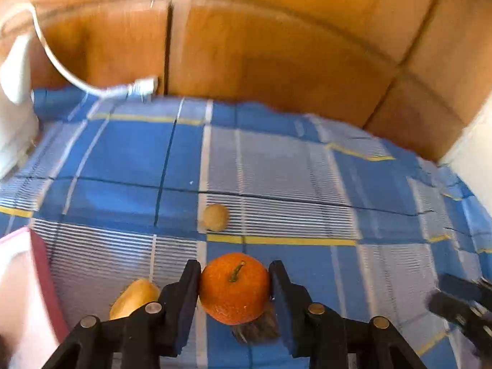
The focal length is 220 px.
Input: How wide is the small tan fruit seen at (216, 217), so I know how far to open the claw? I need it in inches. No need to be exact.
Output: 1 in.
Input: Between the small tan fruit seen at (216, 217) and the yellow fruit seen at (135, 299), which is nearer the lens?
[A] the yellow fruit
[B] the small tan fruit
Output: [A]
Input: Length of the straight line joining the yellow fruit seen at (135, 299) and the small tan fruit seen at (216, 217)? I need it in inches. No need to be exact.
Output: 4 in.
